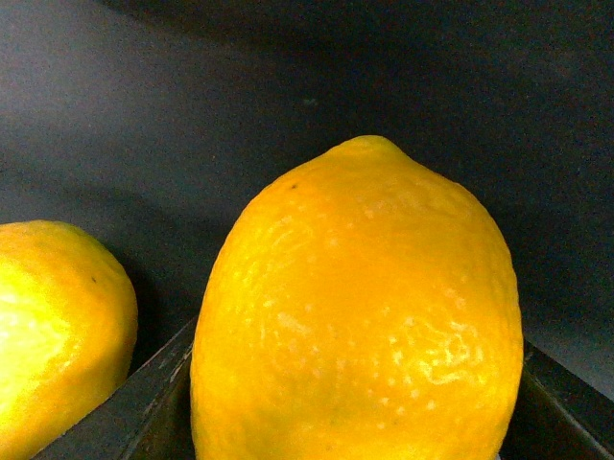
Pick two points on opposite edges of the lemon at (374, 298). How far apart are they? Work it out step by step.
Actual span ~ 5.9 cm
Edges: (203, 298), (517, 298)
Apparent span = 517 - 203 = 314 px
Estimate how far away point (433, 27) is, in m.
0.129
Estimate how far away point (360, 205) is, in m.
0.065
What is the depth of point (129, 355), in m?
0.101
